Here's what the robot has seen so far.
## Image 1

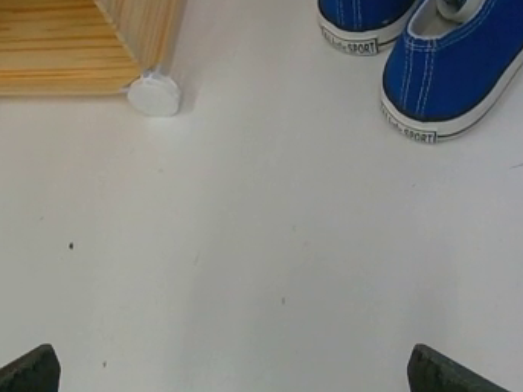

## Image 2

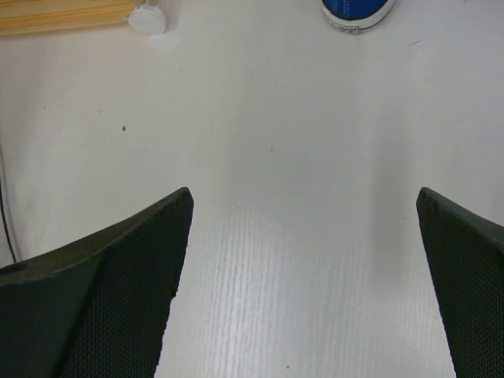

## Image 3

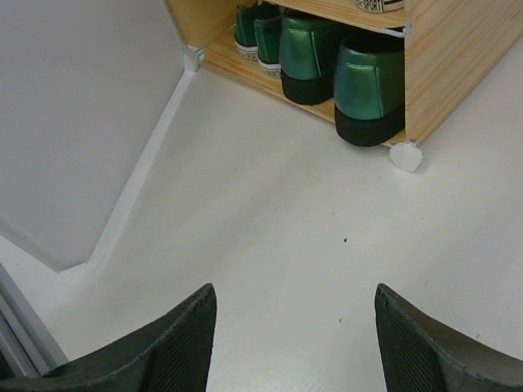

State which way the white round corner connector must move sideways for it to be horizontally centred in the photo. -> Left.
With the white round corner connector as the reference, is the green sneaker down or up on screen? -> Up.
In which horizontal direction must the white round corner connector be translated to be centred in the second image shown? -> Right.
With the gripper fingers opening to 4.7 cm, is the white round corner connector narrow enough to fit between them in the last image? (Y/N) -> Y.
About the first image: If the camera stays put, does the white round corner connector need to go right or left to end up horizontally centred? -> Right.
